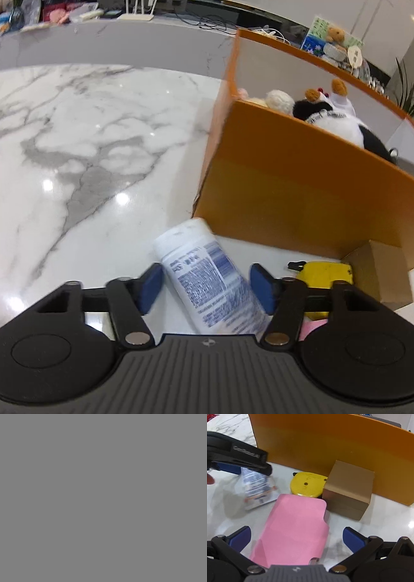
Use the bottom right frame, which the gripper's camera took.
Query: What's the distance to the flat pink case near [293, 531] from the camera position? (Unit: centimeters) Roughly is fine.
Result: 16 cm
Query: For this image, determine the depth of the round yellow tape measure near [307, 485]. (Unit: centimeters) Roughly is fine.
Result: 20 cm
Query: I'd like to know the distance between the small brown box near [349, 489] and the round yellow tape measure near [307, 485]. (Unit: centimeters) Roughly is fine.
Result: 6 cm
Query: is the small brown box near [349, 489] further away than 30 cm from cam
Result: no
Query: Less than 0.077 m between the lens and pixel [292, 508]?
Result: no
